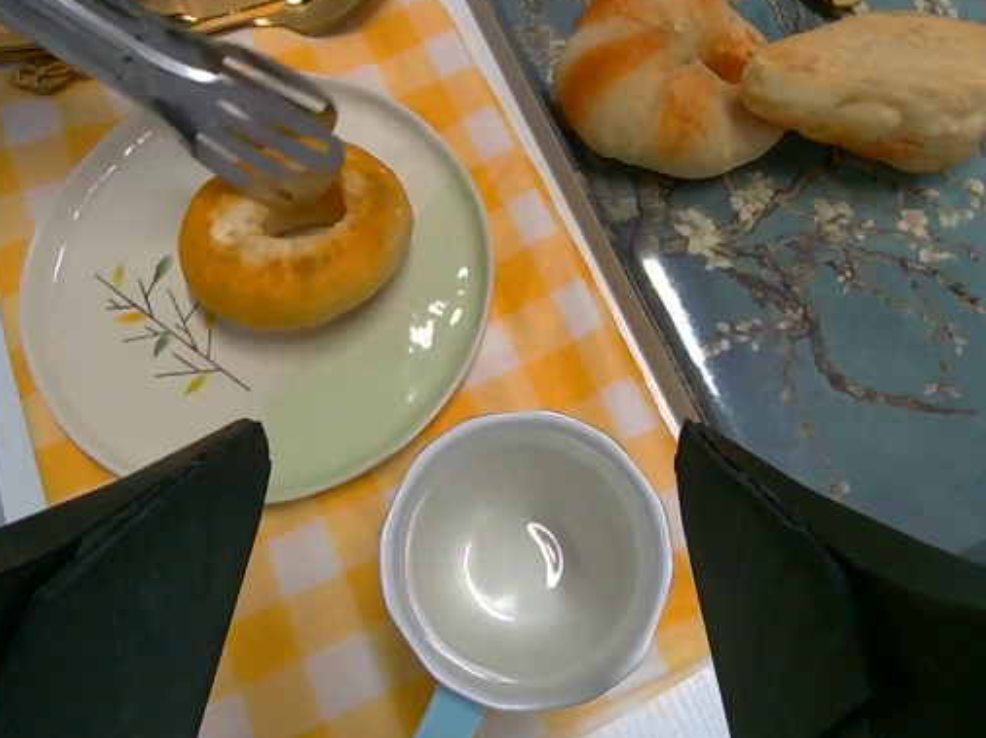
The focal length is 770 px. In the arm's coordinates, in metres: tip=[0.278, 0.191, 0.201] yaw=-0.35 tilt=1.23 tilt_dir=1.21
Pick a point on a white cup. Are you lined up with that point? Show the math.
White cup: at (527, 540)
Spot straight below the gripper: (478, 535)
Gap right in the image: about 0.019 m
Gap up in the image: about 0.000 m
Image right, in the arm's axes = (cos(yaw), sin(yaw)) = (cos(-0.35), sin(-0.35)) = (0.939, -0.343)
Image up, in the arm's axes = (-sin(yaw), cos(yaw)) = (0.343, 0.939)
Move = gap right * image right + gap up * image up = 0.019 * (0.939, -0.343) + 0.000 * (0.343, 0.939) = (0.018, -0.007) m
Target = tip + move = (0.278, 0.191) + (0.018, -0.007) = (0.296, 0.184) m
Distance to move = sqrt(0.018^2 + (-0.007)^2) = 0.019 m
Lined up (within 0.02 m)? 0.019 < 0.02, so yes
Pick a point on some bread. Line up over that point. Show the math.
Bread: at (907, 90)
Spot straight below the gripper: (478, 535)
Gap right in the image: about 0.176 m
Gap up in the image: about 0.178 m
Image right, in the arm's axes = (cos(yaw), sin(yaw)) = (cos(-0.35), sin(-0.35)) = (0.939, -0.343)
Image up, in the arm's axes = (-sin(yaw), cos(yaw)) = (0.343, 0.939)
Move = gap right * image right + gap up * image up = 0.176 * (0.939, -0.343) + 0.178 * (0.343, 0.939) = (0.226, 0.107) m
Target = tip + move = (0.278, 0.191) + (0.226, 0.107) = (0.504, 0.298) m
Distance to move = sqrt(0.226^2 + 0.107^2) = 0.250 m
Lined up before moving (within 0.02 m)? 0.250 >= 0.02, so no
